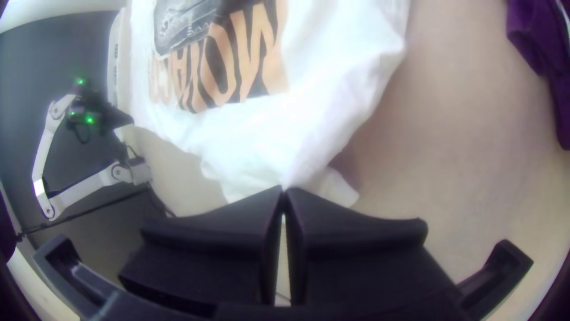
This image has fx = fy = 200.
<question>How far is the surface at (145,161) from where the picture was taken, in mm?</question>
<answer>485 mm</answer>
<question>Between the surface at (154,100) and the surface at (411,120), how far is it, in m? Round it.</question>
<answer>0.44 m</answer>
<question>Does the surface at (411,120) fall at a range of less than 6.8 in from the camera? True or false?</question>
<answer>true</answer>
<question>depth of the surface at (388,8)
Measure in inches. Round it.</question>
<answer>4 in</answer>
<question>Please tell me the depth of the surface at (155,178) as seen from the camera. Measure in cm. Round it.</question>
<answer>47 cm</answer>
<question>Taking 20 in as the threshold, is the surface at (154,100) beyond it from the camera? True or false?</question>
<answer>false</answer>
